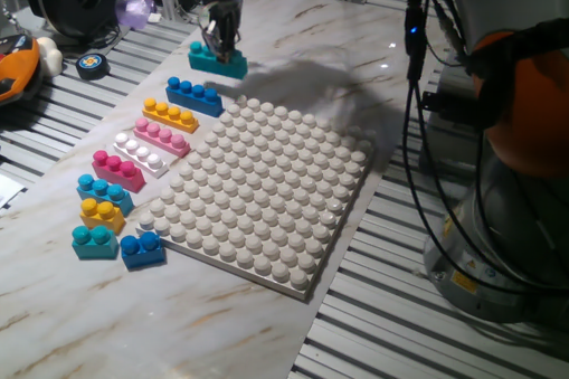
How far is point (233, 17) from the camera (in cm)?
101.0
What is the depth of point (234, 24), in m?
1.03
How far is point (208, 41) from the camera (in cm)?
99.2
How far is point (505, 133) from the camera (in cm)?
51.3
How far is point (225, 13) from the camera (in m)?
0.98
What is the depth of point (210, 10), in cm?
96.0
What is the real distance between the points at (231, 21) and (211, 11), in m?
0.07
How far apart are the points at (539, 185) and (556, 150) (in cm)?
4.4
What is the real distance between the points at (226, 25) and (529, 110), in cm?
64.4
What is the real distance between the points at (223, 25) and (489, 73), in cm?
60.0
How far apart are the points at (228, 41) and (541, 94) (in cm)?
71.5
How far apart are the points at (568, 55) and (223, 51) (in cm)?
69.5
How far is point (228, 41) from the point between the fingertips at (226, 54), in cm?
2.6
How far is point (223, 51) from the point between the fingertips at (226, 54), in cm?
3.7
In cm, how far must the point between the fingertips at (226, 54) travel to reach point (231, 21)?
7.8
